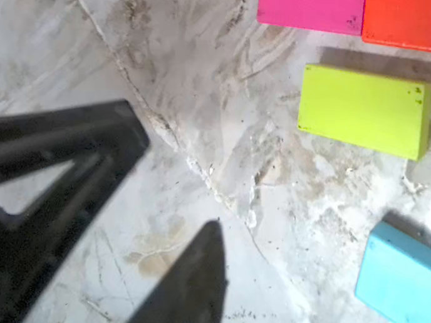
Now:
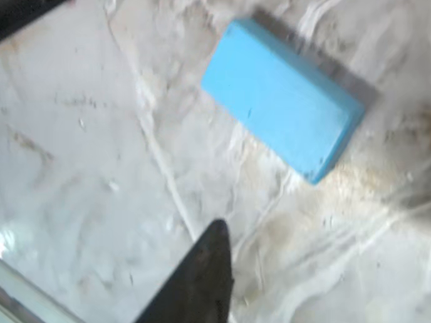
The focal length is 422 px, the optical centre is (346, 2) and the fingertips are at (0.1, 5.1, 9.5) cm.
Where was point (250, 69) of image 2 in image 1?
[397, 275]
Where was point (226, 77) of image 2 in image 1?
[377, 286]
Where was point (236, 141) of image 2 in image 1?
out of view
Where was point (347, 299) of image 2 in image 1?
out of view
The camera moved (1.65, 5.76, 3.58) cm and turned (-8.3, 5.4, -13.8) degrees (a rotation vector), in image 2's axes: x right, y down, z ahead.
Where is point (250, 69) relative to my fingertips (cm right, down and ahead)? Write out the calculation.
Same point in image 1: (397, 275)
Lens distortion: small, but non-square pixels can throw off triangulation
Depth by eye ~ 15.2 cm
Right of the camera ~ -3.5 cm
Down from the camera ~ 2.2 cm
From the fingertips = (right, down, depth) - fingertips = (-3.5, 2.2, 15.2) - (0.1, 5.1, 9.5) = (-3.6, -2.9, 5.7) cm
Is that point where the fingertips would close? no
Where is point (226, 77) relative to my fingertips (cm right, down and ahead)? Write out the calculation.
Same point in image 1: (377, 286)
Lens distortion: small, but non-square pixels can throw off triangulation
Depth by eye ~ 15.6 cm
Right of the camera ~ -4.5 cm
Down from the camera ~ 2.6 cm
From the fingertips = (right, down, depth) - fingertips = (-4.5, 2.6, 15.6) - (0.1, 5.1, 9.5) = (-4.6, -2.5, 6.1) cm
Is that point where the fingertips would close? no
